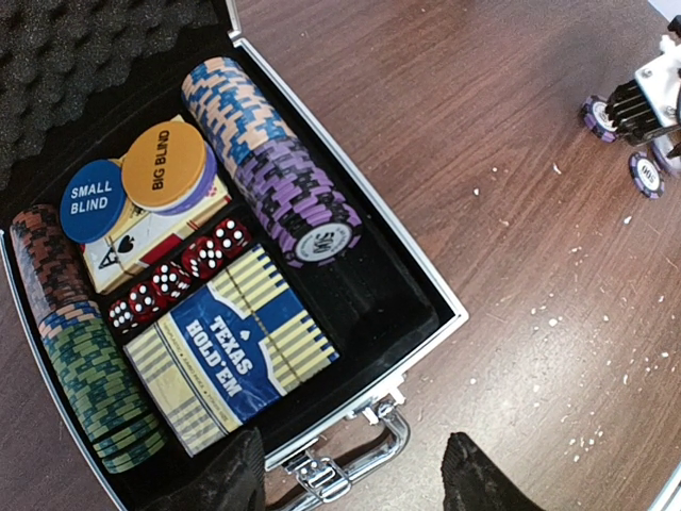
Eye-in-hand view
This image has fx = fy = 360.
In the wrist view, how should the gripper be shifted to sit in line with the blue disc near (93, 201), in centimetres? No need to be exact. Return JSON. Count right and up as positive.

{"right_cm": -14, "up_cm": 5}

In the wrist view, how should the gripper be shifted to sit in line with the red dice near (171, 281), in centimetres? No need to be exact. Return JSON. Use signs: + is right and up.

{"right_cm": -9, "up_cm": 1}

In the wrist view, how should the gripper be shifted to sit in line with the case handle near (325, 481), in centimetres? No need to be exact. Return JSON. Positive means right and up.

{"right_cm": -1, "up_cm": -7}

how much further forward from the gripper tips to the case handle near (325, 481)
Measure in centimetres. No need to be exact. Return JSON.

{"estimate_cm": 3}

